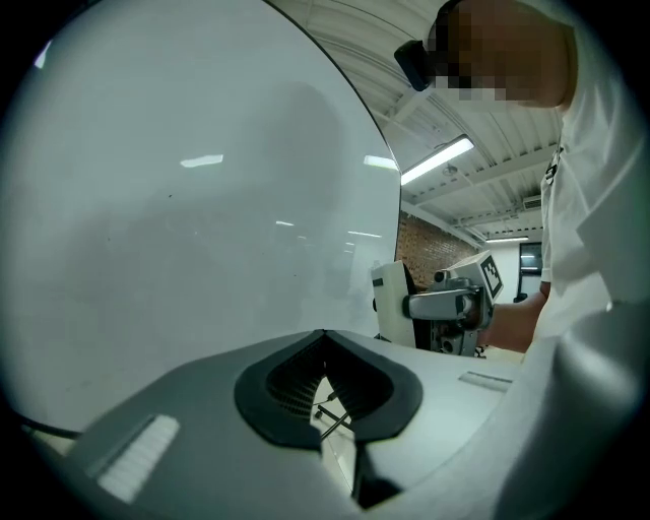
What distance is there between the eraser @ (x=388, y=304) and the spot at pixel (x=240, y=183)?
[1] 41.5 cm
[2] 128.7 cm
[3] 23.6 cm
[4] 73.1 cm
[3]

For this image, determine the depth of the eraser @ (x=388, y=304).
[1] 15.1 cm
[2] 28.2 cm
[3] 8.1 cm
[1]

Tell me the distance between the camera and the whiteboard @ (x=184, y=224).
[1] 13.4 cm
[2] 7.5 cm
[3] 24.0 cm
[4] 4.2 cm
[1]

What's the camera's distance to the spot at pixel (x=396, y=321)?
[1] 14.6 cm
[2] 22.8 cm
[1]

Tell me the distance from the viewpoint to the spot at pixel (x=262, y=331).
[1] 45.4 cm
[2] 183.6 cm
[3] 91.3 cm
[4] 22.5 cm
[4]

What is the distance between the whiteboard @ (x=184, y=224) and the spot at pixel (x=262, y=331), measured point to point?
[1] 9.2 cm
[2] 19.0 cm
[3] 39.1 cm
[2]

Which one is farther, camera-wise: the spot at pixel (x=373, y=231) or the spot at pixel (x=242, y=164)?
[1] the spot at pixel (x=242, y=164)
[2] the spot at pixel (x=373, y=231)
[2]

